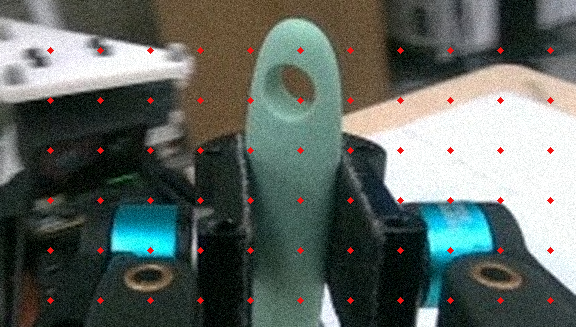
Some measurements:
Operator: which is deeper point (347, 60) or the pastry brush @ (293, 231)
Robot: point (347, 60)
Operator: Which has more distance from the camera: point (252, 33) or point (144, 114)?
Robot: point (252, 33)
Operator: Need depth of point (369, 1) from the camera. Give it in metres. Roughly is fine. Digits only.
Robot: 2.0
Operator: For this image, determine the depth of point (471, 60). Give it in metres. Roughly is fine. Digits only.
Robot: 2.2
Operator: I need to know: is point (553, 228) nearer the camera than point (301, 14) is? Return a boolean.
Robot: true
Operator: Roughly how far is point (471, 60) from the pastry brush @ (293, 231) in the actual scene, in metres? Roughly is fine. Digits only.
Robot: 2.3
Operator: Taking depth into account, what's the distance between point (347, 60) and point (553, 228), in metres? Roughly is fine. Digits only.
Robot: 1.7
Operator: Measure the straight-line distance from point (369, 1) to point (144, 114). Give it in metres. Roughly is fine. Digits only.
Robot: 1.9
